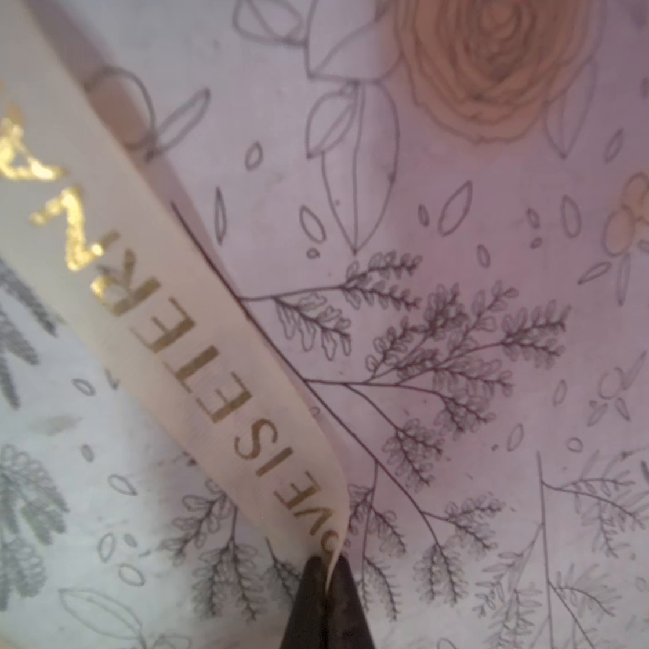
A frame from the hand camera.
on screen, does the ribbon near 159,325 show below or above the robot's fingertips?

Above.

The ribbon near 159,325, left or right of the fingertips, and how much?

Left 29mm.

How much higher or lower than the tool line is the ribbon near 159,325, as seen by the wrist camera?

Up 61mm.

